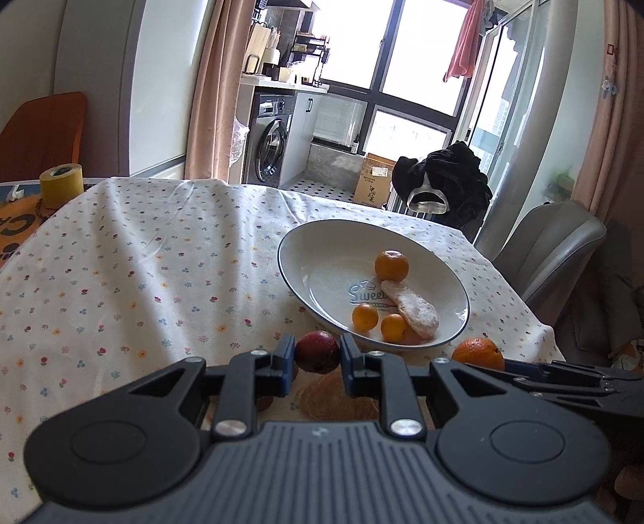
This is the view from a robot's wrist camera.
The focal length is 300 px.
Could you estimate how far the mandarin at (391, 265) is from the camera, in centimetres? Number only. 32.8
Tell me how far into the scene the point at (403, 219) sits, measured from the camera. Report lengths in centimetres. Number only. 55.0
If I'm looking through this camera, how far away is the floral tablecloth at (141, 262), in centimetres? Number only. 26.5
